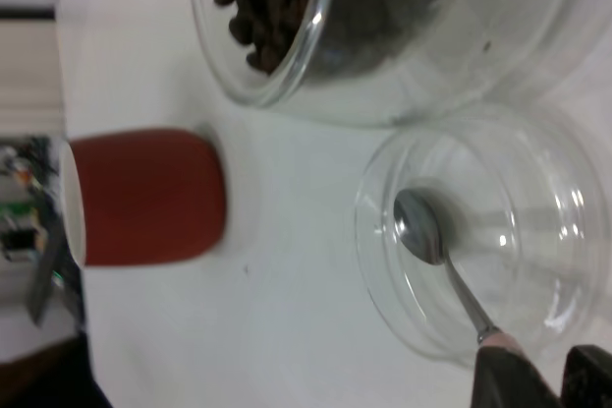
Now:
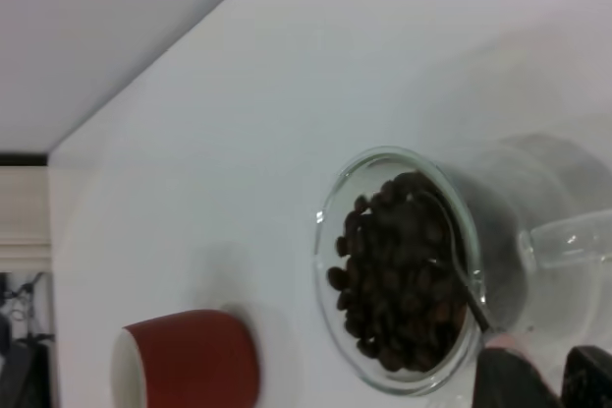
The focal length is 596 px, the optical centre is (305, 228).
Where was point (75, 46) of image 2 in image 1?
out of view
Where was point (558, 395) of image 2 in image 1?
on the gripper
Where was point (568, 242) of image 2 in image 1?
out of view
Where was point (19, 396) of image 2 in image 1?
[59, 267]
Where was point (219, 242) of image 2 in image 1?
[185, 55]
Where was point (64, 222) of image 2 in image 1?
[70, 77]
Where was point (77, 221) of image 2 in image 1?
[79, 73]
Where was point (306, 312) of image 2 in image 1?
[263, 117]
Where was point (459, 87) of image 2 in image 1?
out of view
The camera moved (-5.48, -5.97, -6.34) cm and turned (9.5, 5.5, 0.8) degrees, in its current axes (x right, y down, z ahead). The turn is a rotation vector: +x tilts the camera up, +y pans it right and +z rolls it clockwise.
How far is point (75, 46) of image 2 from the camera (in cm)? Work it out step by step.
In image 1: out of view, so can't triangulate
Estimated depth ≈ 57.6 cm
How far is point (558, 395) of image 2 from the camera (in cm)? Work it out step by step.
In image 1: it moves with the camera, so can't triangulate
Estimated depth ≈ 23.8 cm
